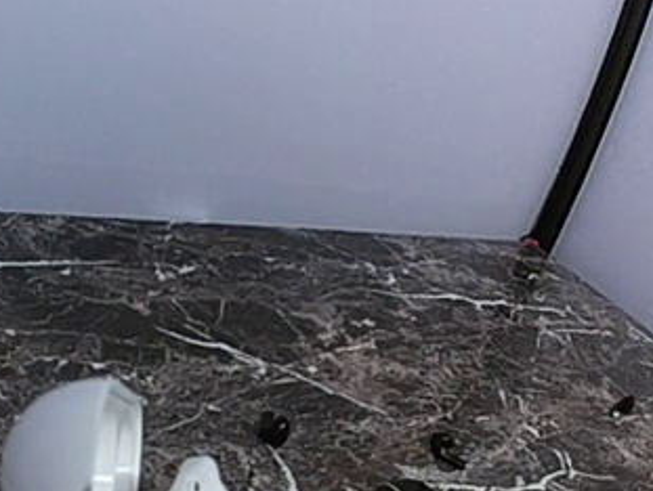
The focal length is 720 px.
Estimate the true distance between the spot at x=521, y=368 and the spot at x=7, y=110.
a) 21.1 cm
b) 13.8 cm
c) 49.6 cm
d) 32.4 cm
c)
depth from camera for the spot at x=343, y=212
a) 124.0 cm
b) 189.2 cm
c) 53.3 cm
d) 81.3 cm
d)
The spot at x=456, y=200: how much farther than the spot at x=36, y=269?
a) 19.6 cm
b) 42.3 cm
b)
